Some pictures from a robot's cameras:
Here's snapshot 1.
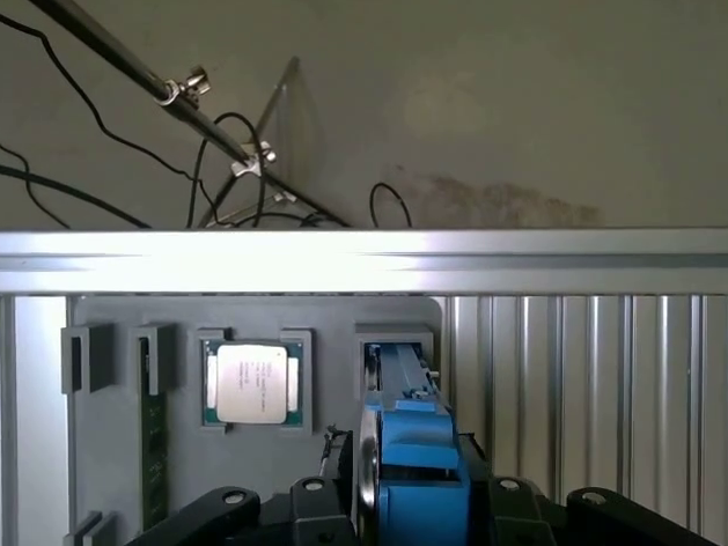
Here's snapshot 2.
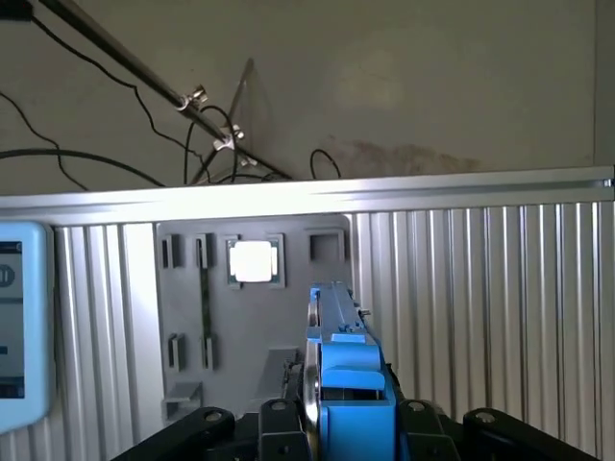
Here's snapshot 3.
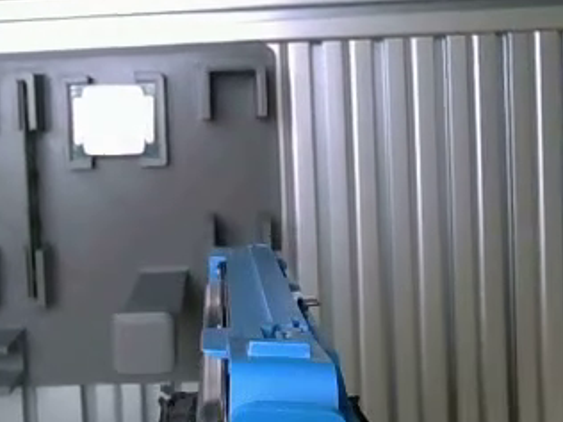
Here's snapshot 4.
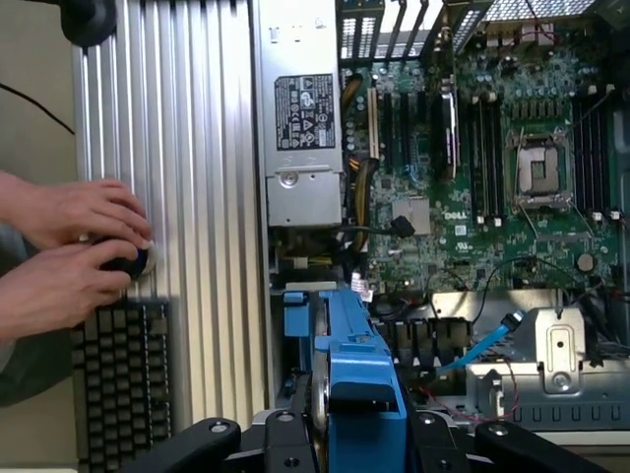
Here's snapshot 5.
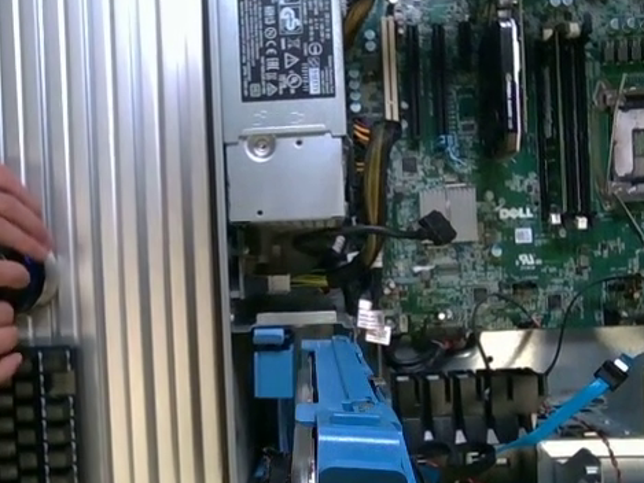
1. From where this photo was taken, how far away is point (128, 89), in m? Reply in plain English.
Estimated at 0.469 metres.
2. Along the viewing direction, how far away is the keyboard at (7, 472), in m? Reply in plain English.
Roughly 0.415 metres.
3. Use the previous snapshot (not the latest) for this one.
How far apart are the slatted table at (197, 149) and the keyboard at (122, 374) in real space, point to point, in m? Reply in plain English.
Roughly 0.305 metres in a straight line.
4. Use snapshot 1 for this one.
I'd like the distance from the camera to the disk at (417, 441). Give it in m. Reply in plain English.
It's roughly 0.097 metres from the lens.
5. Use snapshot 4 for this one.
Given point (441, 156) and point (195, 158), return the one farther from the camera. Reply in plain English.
Point (195, 158) is further away.
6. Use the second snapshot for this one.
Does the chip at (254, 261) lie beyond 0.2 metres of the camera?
Yep
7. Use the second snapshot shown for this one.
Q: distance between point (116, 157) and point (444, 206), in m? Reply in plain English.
About 1.190 metres, straight-line.
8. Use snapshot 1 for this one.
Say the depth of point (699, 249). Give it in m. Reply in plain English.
Around 0.259 metres.
